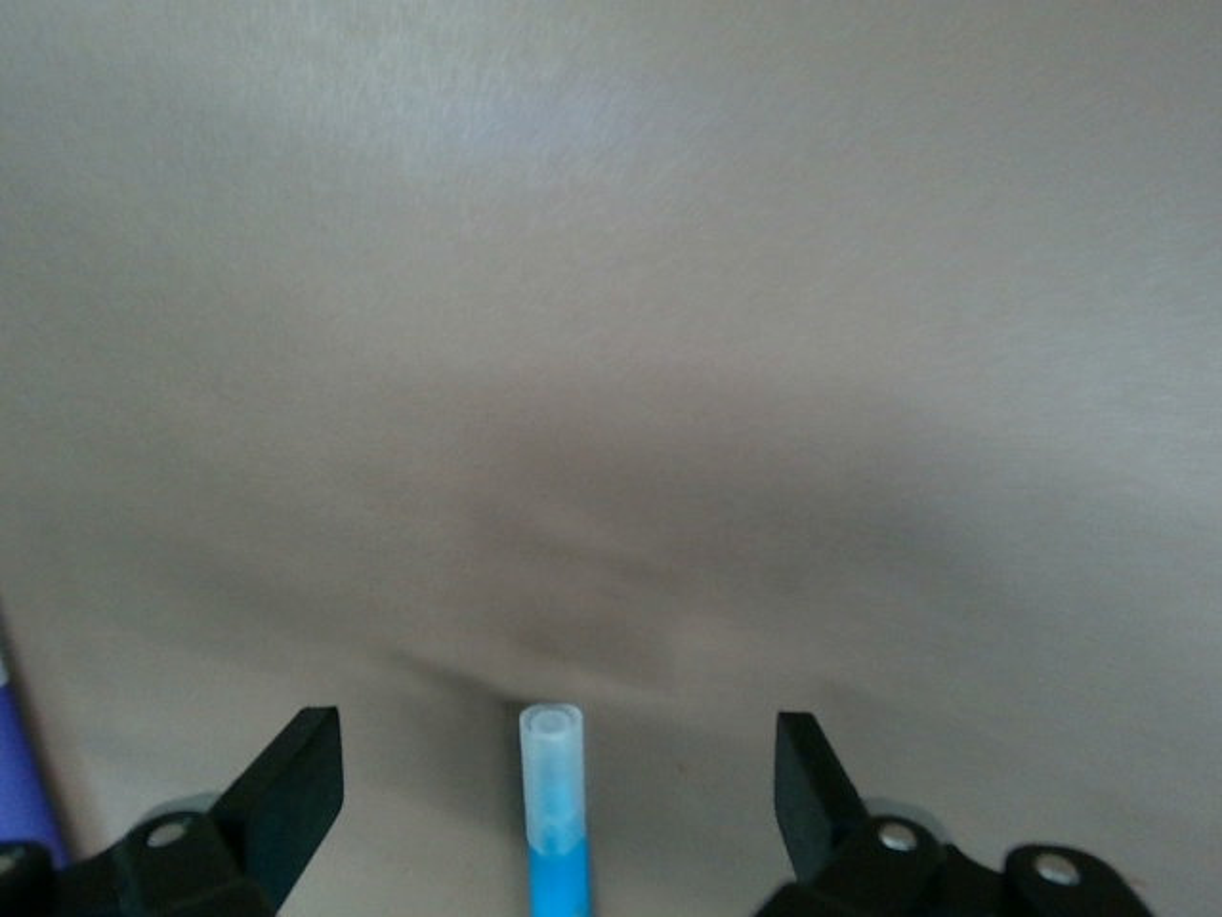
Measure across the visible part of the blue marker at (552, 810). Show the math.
Physical size ≈ 1.6 cm
Edge pixels: (524, 811), (585, 809)
Apparent size = √((585 - 524)² + (811 - 809)²) = 61 px
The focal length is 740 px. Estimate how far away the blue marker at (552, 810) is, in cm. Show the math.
Depth = focal length · physical size / apparent size = 740 · 1.6 / 61 = 19.4 cm
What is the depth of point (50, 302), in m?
0.16
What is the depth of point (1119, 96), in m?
0.15
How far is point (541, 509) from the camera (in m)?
0.17
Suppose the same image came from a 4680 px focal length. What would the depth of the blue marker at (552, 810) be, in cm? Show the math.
Depth = focal length · physical size / apparent size = 4680 · 1.6 / 61 = 122.8 cm
